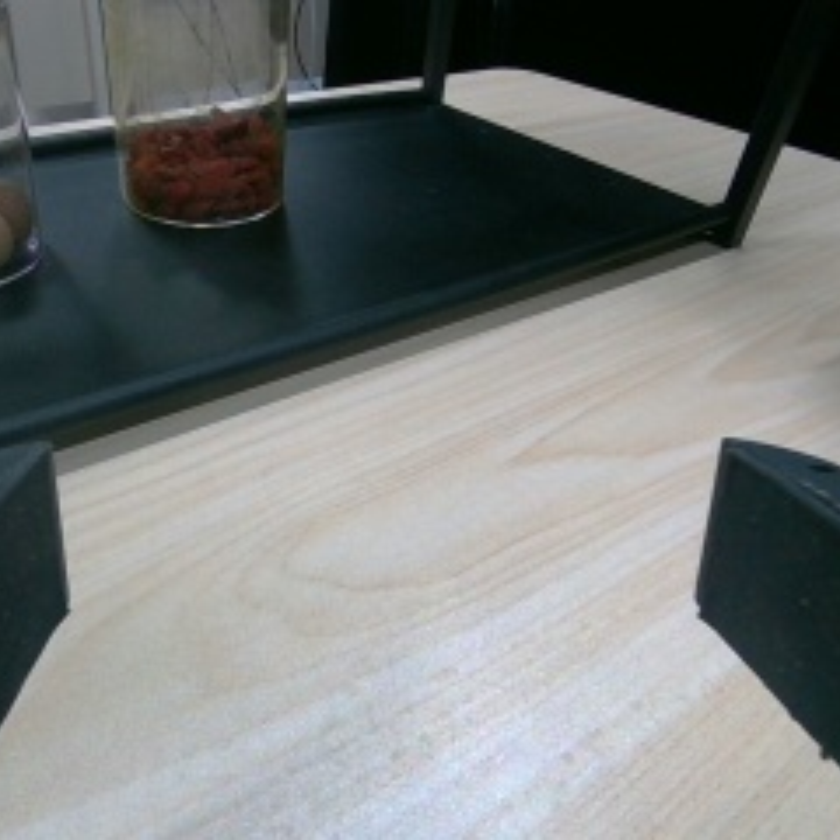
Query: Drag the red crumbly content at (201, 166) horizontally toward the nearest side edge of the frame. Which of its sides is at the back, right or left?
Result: Right.
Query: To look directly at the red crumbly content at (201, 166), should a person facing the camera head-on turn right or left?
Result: Right.
